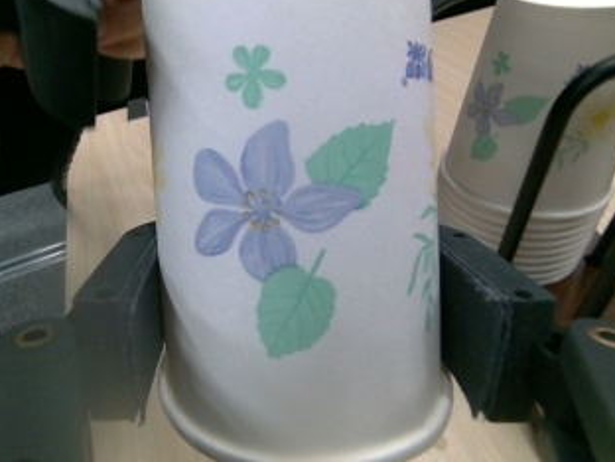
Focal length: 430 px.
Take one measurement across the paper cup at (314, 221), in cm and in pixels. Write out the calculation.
Real size ≈ 4.3 cm
Edges: (157, 228), (435, 216)
Size in pixels = √((435 - 157)² + (228 - 216)²) = 278 px
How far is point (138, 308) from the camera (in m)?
0.07
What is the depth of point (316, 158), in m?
0.06
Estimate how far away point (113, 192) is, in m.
0.34
